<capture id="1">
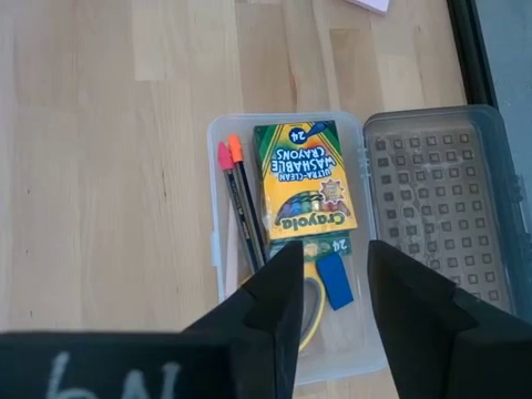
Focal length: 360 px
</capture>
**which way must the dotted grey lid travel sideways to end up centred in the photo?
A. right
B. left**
B

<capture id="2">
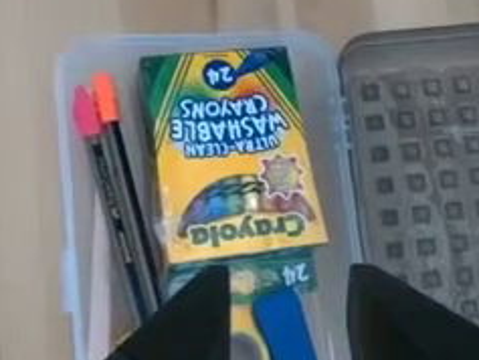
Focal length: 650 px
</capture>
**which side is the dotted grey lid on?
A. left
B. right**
B

